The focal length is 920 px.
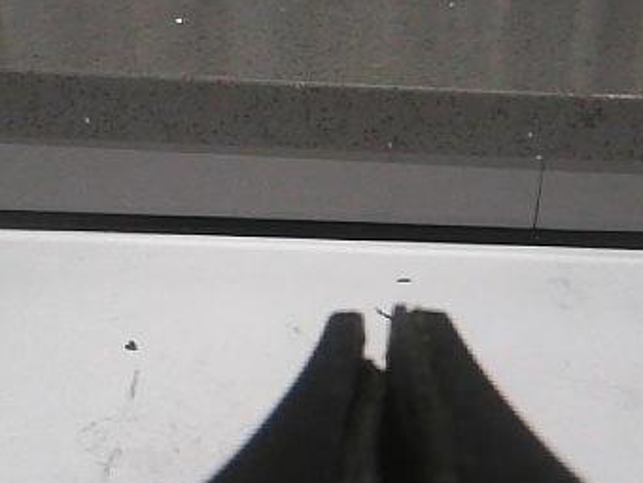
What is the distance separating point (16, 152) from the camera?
0.531 metres

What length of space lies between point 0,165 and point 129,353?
16.0 cm

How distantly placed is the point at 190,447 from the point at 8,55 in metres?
0.263

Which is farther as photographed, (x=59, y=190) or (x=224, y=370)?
(x=59, y=190)

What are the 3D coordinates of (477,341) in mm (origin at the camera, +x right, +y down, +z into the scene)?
(76, 49, 454)

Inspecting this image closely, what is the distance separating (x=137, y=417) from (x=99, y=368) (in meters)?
0.041

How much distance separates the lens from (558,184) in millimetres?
526

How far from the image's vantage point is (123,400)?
412 millimetres

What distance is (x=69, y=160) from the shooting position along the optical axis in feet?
1.745

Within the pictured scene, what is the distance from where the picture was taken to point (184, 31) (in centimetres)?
58.0

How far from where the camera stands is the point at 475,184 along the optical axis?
529 mm

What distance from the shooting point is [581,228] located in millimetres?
541

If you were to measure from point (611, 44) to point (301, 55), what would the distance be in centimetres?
20.4

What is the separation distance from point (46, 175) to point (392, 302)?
0.693 feet

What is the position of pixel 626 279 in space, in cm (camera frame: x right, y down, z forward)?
(16.9, 2.1, 50.7)

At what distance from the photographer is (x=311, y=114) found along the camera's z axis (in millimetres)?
505

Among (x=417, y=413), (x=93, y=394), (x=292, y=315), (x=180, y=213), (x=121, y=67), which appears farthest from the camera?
(x=180, y=213)

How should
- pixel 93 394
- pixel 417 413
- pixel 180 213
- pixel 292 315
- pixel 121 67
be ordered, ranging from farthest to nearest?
pixel 180 213
pixel 121 67
pixel 292 315
pixel 93 394
pixel 417 413

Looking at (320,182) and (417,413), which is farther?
(320,182)

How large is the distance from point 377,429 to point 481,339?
0.359 metres

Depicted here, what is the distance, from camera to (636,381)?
426 millimetres

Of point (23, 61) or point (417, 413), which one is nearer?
point (417, 413)

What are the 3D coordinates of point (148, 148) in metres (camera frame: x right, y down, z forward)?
(-0.096, -0.052, 0.524)
